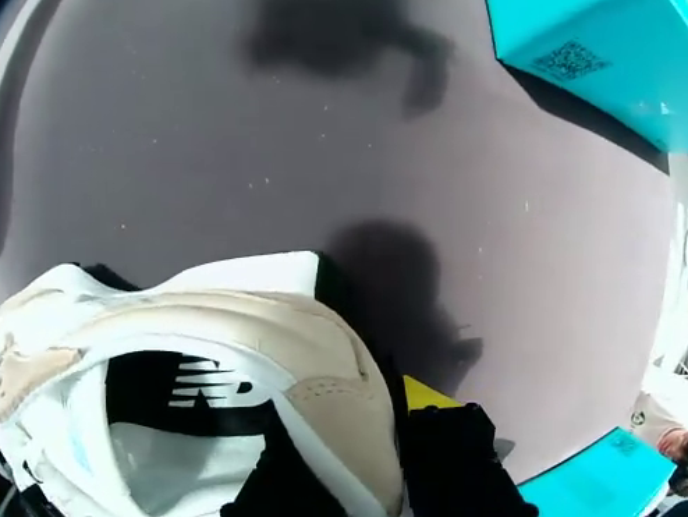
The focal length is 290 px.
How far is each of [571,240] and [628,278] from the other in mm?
122

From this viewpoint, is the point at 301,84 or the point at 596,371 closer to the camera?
the point at 301,84

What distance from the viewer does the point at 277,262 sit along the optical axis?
14.4 centimetres

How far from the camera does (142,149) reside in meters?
0.139

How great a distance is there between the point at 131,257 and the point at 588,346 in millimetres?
375

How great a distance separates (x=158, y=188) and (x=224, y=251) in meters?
0.058

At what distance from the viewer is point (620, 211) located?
0.184 meters

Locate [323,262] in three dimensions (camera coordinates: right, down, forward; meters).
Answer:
(-0.011, 0.002, 0.159)

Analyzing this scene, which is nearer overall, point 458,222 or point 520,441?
point 458,222

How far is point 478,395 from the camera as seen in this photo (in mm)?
186

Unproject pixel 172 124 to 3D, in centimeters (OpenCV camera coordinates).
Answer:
(-10.5, -7.9, 14.0)

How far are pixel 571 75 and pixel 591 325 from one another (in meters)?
0.219

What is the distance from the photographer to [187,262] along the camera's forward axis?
5.98 inches

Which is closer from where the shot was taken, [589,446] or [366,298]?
[366,298]

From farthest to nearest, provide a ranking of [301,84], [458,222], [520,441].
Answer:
[520,441] → [458,222] → [301,84]

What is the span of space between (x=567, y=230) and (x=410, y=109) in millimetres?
151

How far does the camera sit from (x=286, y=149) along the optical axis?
0.494 feet

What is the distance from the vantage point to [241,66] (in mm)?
140

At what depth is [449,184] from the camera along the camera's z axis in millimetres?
163

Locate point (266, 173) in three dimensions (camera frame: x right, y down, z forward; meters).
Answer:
(-0.043, -0.046, 0.151)

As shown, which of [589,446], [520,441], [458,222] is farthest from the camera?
[589,446]

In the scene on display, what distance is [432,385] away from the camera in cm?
18.0

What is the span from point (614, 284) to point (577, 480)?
241 mm
